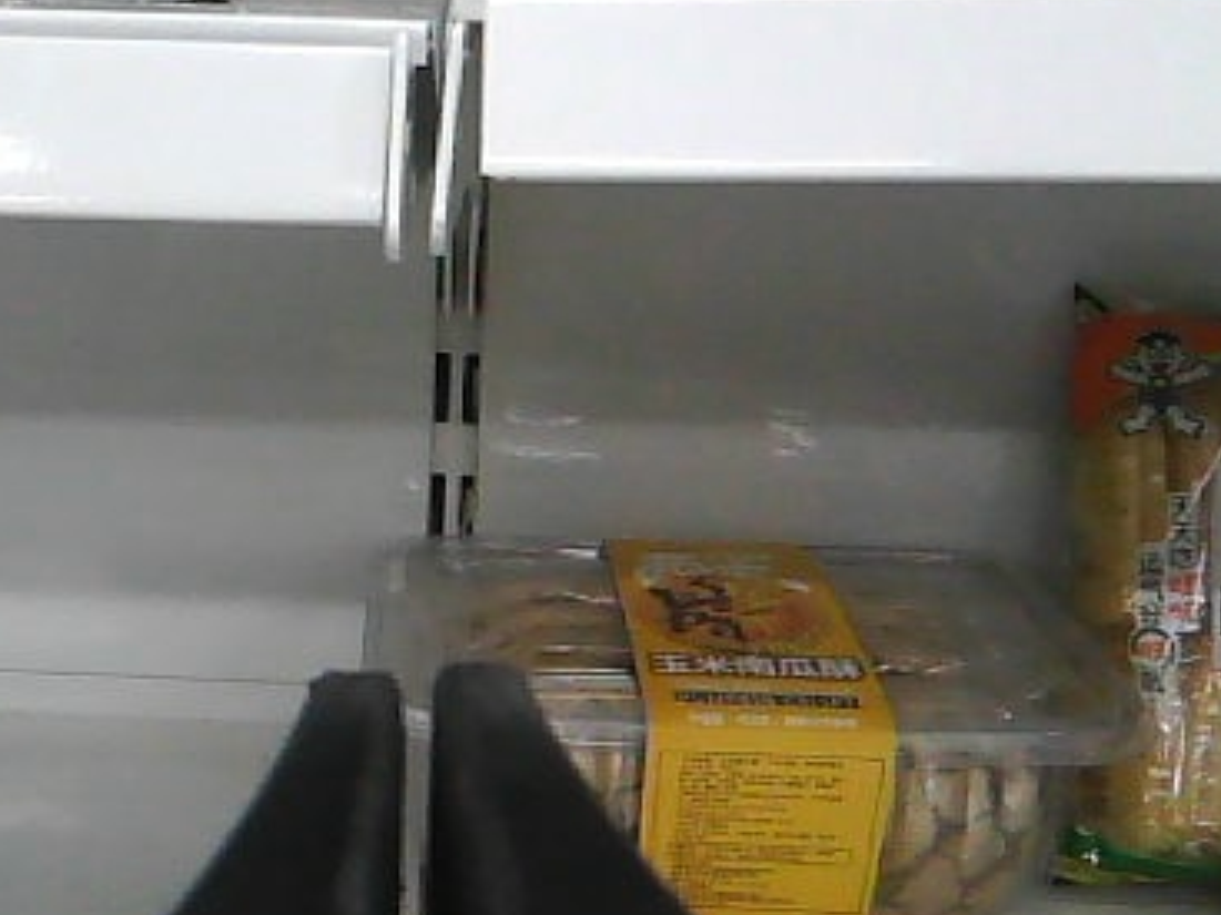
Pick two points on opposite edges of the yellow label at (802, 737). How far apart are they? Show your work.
Real size: about 7.1 cm
Endpoints: (648, 754), (892, 728)
Apparent size = sqrt((892 - 648)^2 + (754 - 728)^2) = 245 px
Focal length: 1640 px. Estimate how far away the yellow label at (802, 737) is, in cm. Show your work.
Depth = focal length * real size / apparent size = 1640 * 7.1 / 245 = 47.5 cm
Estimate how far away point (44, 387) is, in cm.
63.7
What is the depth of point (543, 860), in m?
0.088
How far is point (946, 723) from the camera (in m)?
0.487
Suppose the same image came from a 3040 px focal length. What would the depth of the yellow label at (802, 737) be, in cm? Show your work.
Depth = focal length * real size / apparent size = 3040 * 7.1 / 245 = 88.1 cm
